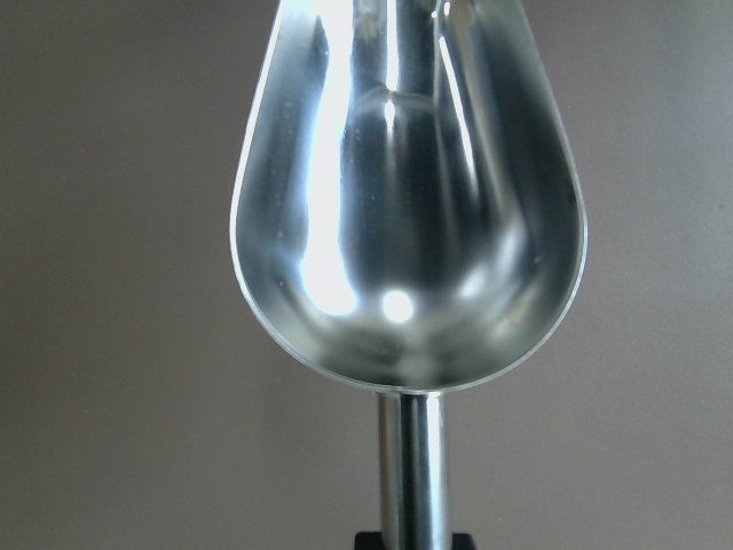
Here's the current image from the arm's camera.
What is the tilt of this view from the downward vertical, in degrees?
3°
